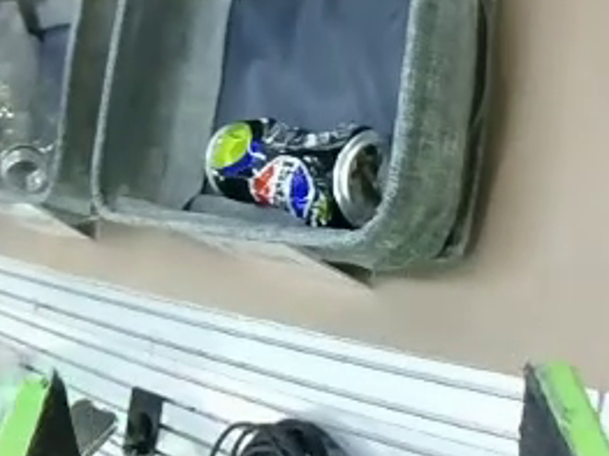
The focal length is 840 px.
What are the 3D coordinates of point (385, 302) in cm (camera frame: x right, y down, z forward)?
(5.1, 4.7, 52.7)

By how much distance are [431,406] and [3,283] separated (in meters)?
0.753

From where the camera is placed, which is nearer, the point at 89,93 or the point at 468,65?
the point at 468,65

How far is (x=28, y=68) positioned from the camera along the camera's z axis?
867 mm

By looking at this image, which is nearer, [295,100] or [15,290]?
[295,100]

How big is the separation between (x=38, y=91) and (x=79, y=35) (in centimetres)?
25.2

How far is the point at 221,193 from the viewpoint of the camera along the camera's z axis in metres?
0.572

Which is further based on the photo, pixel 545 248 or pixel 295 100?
pixel 295 100

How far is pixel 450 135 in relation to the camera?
44.8 centimetres

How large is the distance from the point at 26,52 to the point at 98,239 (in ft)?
0.825

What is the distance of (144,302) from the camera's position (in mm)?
932

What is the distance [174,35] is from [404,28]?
0.703 ft

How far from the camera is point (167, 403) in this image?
883 mm

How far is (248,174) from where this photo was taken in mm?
545

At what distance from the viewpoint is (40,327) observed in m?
1.085

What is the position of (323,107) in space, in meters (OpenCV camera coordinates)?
(0.013, -0.082, 0.571)

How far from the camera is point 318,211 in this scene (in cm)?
51.0

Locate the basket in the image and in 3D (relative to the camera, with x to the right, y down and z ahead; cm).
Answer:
(443, 72), at (7.5, -8.2, 44.0)
